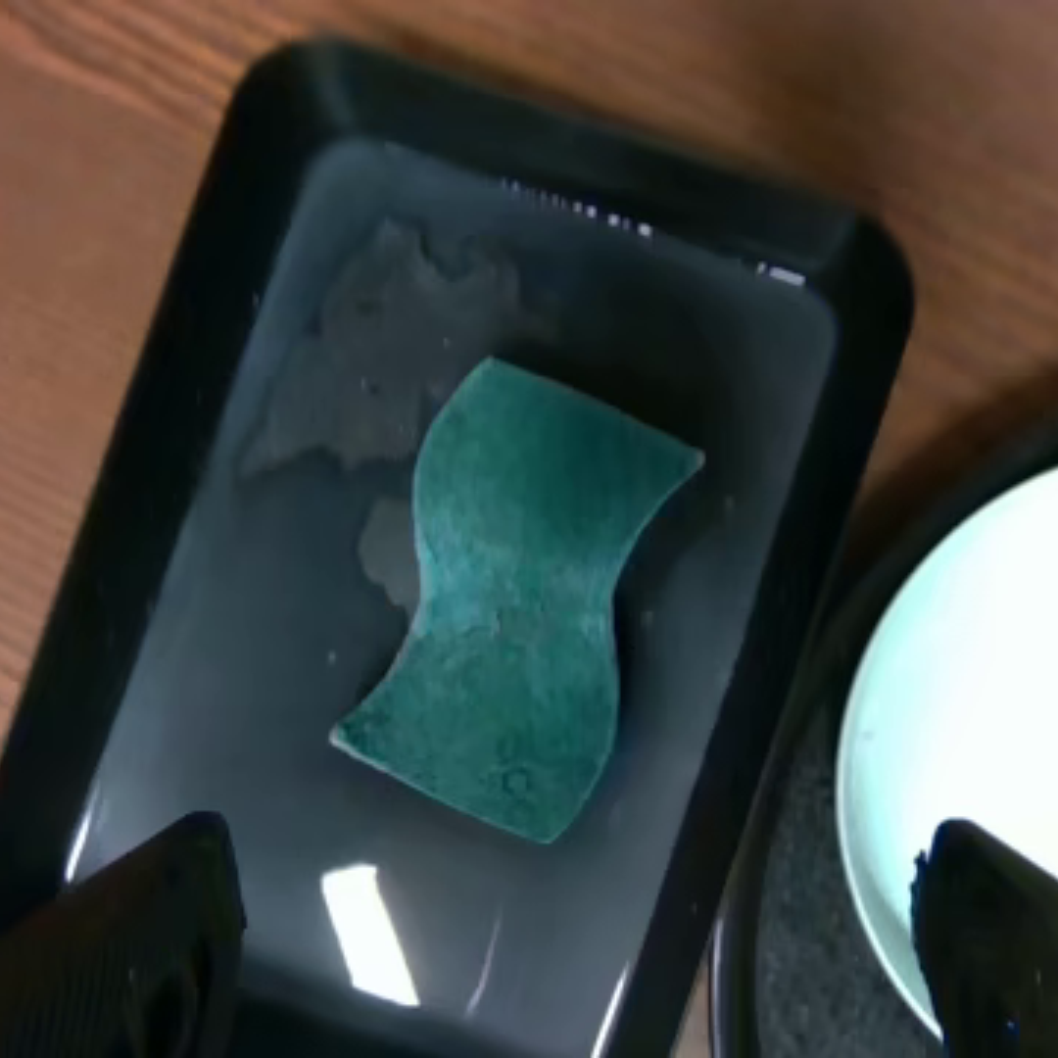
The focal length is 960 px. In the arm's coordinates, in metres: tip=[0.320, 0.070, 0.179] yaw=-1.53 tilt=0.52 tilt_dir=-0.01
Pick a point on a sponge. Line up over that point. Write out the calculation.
Sponge: pixel (509, 601)
Going straight down, the gripper lands at: (556, 698)
Gap right in the picture ≈ -0.013 m
Gap up in the picture ≈ 0.026 m
Picture right, in the arm's axes = (cos(yaw), sin(yaw)) = (cos(-1.53), sin(-1.53)) = (0.041, -0.999)
Picture up, in the arm's axes = (-sin(yaw), cos(yaw)) = (0.999, 0.041)
Move = gap right × picture right + gap up × picture up = -0.013 × (0.041, -0.999) + 0.026 × (0.999, 0.041) = (0.025, 0.014) m
Target = tip + move = (0.320, 0.070) + (0.025, 0.014) = (0.345, 0.084) m
Length of the move = √(0.025² + 0.014²) = 0.029 m
Lined up before the move (within 0.02 m)? 0.029 ≥ 0.02, so no
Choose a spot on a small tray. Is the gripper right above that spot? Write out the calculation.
Small tray: pixel (151, 589)
Going straight down, the gripper lands at: (556, 698)
Gap right in the picture ≈ -0.118 m
Gap up in the picture ≈ 0.028 m
Picture right, in the arm's axes = (cos(yaw), sin(yaw)) = (cos(-1.53), sin(-1.53)) = (0.041, -0.999)
Picture up, in the arm's axes = (-sin(yaw), cos(yaw)) = (0.999, 0.041)
Move = gap right × picture right + gap up × picture up = -0.118 × (0.041, -0.999) + 0.028 × (0.999, 0.041) = (0.023, 0.119) m
Target = tip + move = (0.320, 0.070) + (0.023, 0.119) = (0.343, 0.189) m
Length of the move = √(0.023² + 0.119²) = 0.121 m
Lined up (within 0.02 m)? 0.121 ≥ 0.02, so no
